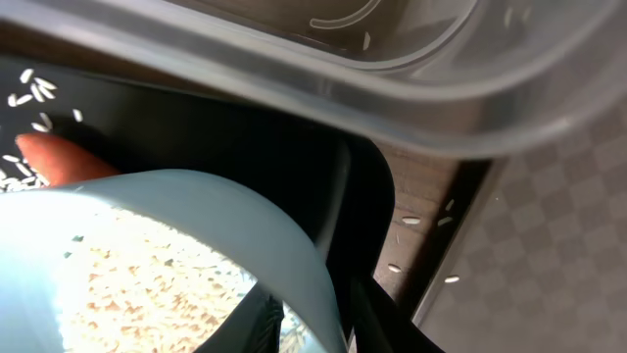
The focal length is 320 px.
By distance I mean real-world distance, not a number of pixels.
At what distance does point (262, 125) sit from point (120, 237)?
0.07m

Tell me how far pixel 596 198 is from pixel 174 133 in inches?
7.07

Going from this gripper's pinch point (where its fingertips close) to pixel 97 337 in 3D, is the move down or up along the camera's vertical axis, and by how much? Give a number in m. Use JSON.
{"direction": "down", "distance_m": 0.025}

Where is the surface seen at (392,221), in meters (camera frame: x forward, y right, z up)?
(0.143, 0.034, -0.020)

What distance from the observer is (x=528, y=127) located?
125 mm

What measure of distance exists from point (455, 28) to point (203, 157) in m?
0.11

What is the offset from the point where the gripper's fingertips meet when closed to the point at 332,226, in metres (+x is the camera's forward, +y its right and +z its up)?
(0.047, 0.008, 0.012)

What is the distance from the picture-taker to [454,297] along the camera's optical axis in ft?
0.50

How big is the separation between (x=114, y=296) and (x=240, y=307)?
6.9cm

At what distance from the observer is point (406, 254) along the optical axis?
148 mm

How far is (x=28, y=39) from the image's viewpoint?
123 millimetres

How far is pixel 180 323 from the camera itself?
113mm

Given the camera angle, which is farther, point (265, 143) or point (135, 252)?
point (265, 143)

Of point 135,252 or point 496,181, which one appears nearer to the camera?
point 135,252

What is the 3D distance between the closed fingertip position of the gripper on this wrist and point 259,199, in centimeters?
4.5

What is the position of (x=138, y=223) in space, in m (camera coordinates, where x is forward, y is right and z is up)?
(0.103, -0.058, -0.015)

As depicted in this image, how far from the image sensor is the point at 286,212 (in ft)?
0.46

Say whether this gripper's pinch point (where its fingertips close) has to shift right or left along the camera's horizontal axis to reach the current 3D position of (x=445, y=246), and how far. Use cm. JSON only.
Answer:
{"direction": "right", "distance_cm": 6.0}

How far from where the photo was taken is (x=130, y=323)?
0.371ft

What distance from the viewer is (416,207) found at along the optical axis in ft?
0.46

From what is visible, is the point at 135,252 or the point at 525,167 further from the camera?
the point at 525,167

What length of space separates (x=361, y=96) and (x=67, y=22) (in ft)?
0.38

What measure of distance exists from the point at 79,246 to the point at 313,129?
9.1cm

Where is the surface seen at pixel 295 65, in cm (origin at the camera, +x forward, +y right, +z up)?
(12.2, -0.8, 4.3)

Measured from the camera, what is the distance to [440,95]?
0.406 ft
